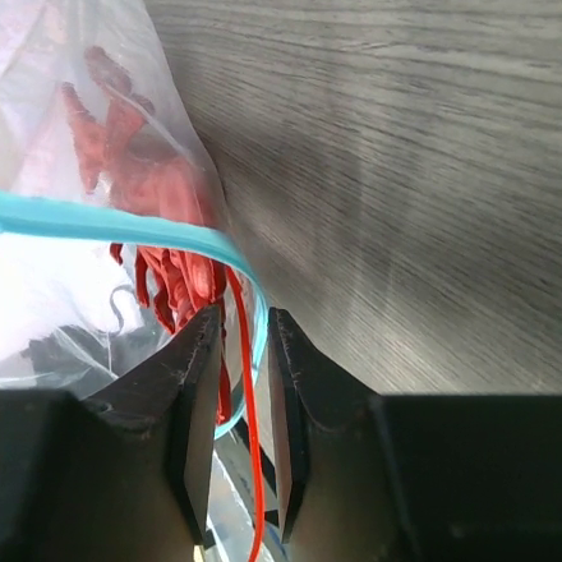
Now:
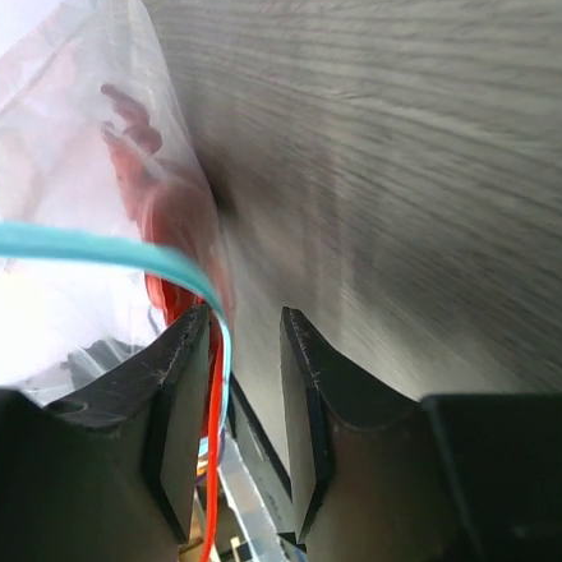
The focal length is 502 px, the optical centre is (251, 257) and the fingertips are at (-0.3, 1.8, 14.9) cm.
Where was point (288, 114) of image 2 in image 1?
[294, 72]
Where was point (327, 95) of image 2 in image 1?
[345, 47]
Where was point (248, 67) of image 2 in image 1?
[247, 26]
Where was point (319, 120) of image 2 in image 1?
[334, 75]
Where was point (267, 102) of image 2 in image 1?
[269, 62]
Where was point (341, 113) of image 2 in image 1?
[361, 65]
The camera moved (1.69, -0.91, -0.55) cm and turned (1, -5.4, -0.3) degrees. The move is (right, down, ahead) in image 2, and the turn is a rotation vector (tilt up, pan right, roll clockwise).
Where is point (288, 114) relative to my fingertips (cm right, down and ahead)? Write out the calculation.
Same point in image 1: (294, 72)
Lens distortion: small
With the camera's turn undone = (294, 72) rotated by (-1, 5.4, 0.3) degrees = (343, 80)
Parallax in x = 343 - 288 = 55 px
Pixels from centre = 343 - 251 = 92 px
Depth = (focal length * move right - pixels from centre * move ahead) / parallax = (502 * 1.69 - 92 * (-0.55)) / 55 = (848.38 - (-50.6)) / 55 = 898.98 / 55 = 16.3 cm
Right of the camera = (x - centre x) * depth / focal length = (288 - 251) * 16.3 / 502 = 1.2 cm
Down from the camera = (y - centre y) * depth / focal length = (114 - 257) * 16.3 / 502 = -4.6 cm
Offset = (right, down, depth) - fingertips = (1.2, -4.6, 16.3) - (-0.3, 1.8, 14.9) = (1.5, -6.4, 1.4) cm
Is that point where the fingertips would close? no
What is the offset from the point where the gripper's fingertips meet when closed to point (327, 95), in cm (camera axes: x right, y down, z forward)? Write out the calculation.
Same point in image 1: (345, 47)
Lens distortion: small
With the camera's turn undone = (345, 47) rotated by (-1, 5.4, 0.3) degrees = (395, 53)
Parallax in x = 395 - 327 = 68 px
Pixels from centre = 395 - 251 = 144 px
Depth = (focal length * move right - pixels from centre * move ahead) / parallax = (502 * 1.69 - 144 * (-0.55)) / 68 = (848.38 - (-79.2)) / 68 = 927.58 / 68 = 13.6 cm
Right of the camera = (x - centre x) * depth / focal length = (327 - 251) * 13.6 / 502 = 2.1 cm
Down from the camera = (y - centre y) * depth / focal length = (95 - 257) * 13.6 / 502 = -4.4 cm
Offset = (right, down, depth) - fingertips = (2.1, -4.4, 13.6) - (-0.3, 1.8, 14.9) = (2.4, -6.2, -1.3) cm
Is that point where the fingertips would close? no
